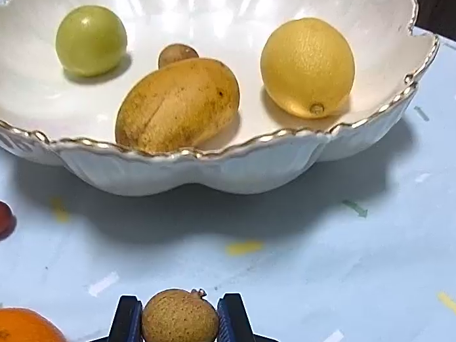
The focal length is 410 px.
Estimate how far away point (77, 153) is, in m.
0.132
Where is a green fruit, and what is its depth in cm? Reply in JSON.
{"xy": [92, 39], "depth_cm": 23.4}
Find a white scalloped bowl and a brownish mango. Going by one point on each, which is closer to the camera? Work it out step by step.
White scalloped bowl: pixel (238, 176), depth ≈ 14.4 cm
Brownish mango: pixel (177, 105), depth ≈ 18.6 cm
Comparison: 14.4 < 18.6
Closer to the camera: white scalloped bowl
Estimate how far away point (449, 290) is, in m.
0.150
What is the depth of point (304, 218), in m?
0.180
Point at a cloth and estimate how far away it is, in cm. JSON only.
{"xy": [402, 274], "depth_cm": 15.8}
